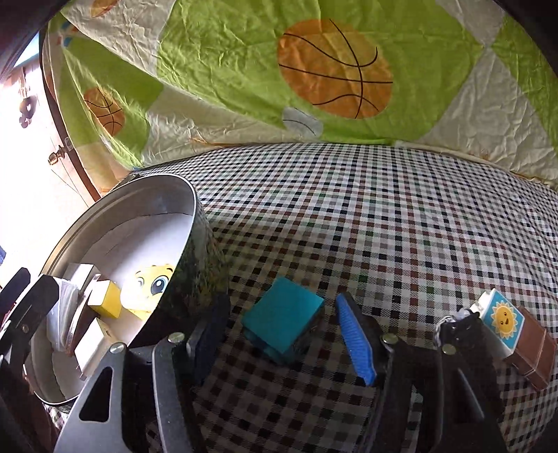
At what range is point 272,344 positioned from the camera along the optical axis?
0.099 m

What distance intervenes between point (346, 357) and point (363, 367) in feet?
0.171

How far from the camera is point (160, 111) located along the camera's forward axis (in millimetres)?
326

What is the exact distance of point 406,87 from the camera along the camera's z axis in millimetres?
196

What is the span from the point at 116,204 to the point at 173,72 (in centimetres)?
24.8

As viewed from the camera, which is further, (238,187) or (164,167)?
(164,167)

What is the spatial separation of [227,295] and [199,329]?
37 millimetres

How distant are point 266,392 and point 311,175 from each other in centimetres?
23.9

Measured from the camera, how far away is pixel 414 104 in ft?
0.693

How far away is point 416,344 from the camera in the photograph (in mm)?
106

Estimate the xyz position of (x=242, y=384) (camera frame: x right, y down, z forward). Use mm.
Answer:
(-25, 91, 111)

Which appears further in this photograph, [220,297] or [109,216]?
[109,216]

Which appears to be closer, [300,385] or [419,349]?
[419,349]

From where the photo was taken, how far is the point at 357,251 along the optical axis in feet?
0.553

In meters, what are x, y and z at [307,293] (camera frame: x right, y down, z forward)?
(0.015, 0.030, 0.117)

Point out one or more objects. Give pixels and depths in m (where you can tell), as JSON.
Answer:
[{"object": "teal cube", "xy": [284, 322], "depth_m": 0.107}, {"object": "brown bar", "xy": [534, 355]}, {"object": "tin", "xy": [188, 209]}]

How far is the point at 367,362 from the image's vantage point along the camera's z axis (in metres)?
0.065

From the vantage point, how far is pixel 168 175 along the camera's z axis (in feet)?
0.618
